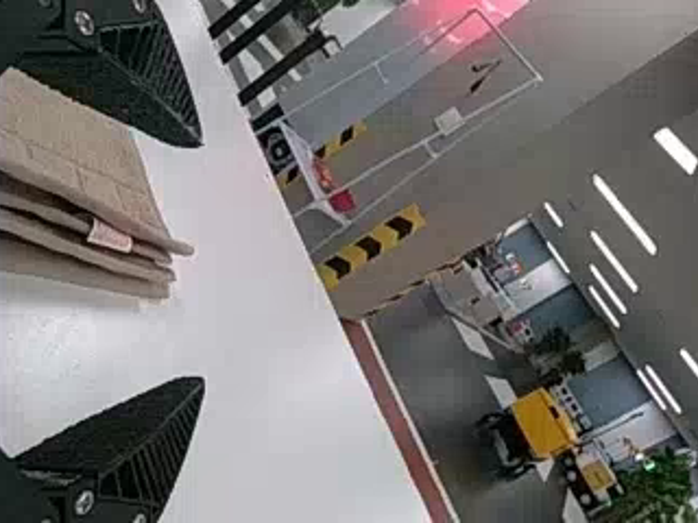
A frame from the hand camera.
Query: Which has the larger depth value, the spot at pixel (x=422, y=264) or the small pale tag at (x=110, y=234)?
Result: spot at pixel (x=422, y=264)
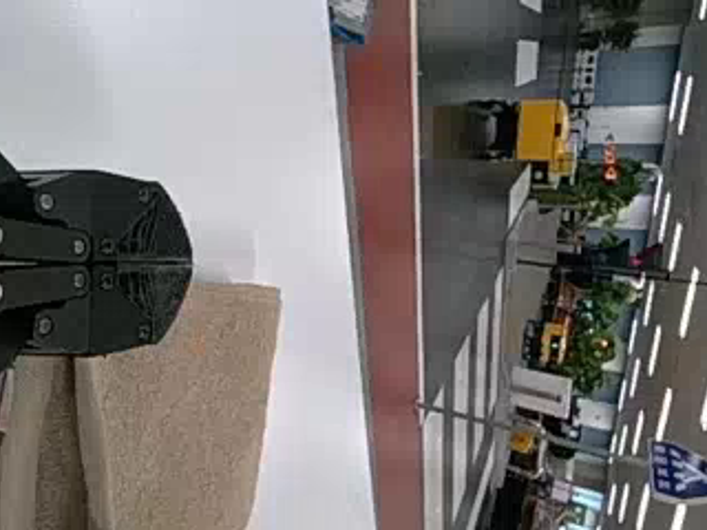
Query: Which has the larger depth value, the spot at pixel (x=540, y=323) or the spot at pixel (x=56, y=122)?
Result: spot at pixel (x=540, y=323)
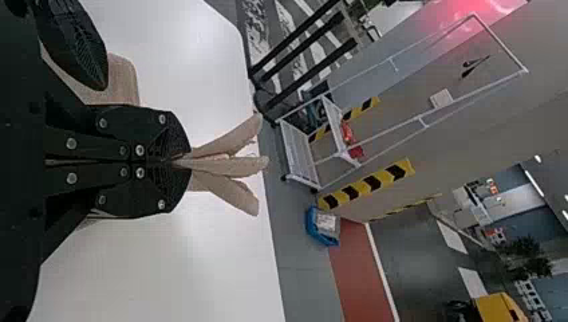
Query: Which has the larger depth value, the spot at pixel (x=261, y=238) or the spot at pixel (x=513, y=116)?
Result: spot at pixel (x=513, y=116)
